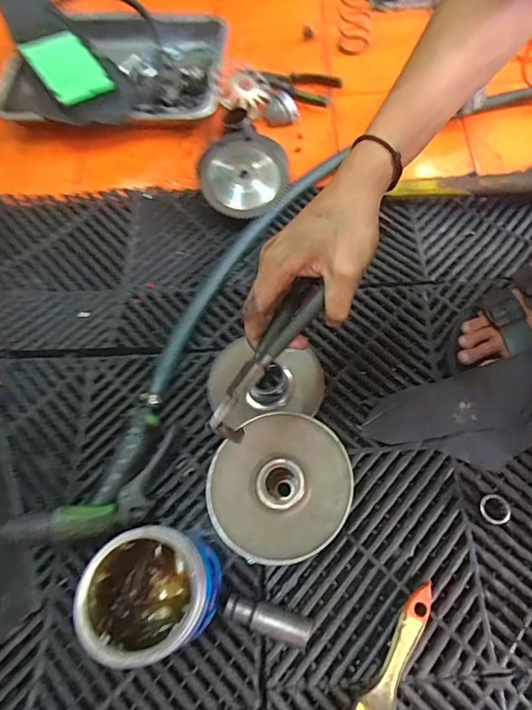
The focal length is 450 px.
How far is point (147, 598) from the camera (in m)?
0.365
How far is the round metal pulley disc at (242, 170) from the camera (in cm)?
64.9
